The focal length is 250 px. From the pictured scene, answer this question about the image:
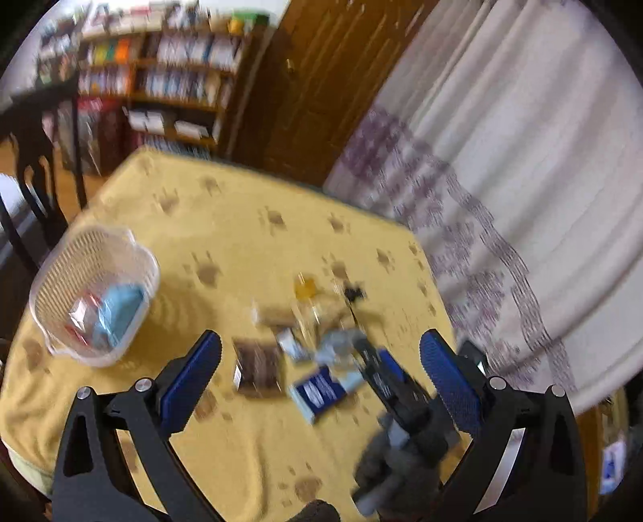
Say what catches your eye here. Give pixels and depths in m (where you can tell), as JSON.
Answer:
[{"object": "white slotted basket", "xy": [94, 295]}, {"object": "dark brown chocolate-like packet", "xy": [257, 367], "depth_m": 0.292}, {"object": "dark chair", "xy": [36, 132]}, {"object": "light blue packet", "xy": [120, 313], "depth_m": 0.190}]

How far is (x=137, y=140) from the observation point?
1324mm

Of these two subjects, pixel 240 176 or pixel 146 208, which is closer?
pixel 146 208

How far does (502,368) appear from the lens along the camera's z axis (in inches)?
14.85

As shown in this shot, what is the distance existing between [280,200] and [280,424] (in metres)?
0.451

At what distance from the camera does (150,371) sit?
237mm

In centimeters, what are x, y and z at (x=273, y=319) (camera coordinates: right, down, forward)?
(-6.7, 8.3, 35.3)

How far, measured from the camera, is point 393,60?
1.167m

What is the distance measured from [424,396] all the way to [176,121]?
2028 mm

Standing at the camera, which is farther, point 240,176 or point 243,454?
point 240,176

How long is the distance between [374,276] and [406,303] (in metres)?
0.094

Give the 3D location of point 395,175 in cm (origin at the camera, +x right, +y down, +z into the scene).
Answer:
(37.4, -43.0, 111.5)

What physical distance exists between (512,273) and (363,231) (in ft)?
1.319

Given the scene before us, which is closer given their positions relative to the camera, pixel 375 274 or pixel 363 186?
pixel 375 274

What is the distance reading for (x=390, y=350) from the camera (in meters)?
0.415

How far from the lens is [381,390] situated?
208mm

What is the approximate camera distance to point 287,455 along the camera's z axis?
0.245 meters

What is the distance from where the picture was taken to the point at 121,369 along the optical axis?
0.214 metres
